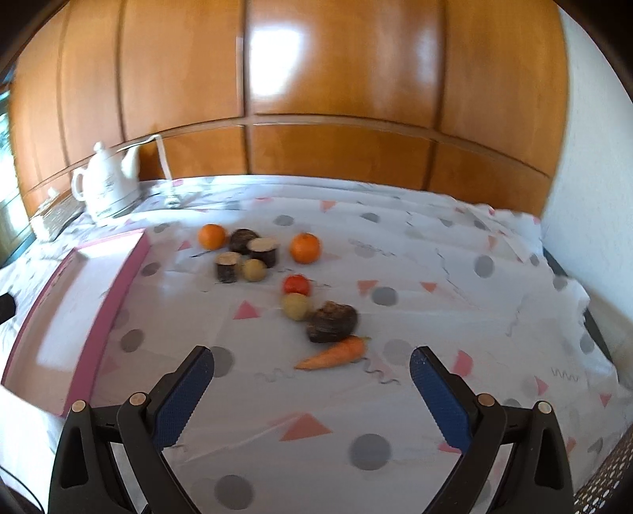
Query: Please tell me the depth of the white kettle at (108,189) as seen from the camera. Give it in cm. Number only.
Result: 37.8
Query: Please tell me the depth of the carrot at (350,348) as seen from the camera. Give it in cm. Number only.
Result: 19.6
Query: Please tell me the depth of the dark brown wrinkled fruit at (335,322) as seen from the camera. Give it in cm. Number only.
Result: 20.5
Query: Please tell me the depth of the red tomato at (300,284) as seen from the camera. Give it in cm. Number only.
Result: 25.2
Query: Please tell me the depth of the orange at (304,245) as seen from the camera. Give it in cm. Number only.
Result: 29.5
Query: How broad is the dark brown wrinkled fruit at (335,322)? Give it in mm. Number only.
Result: 40
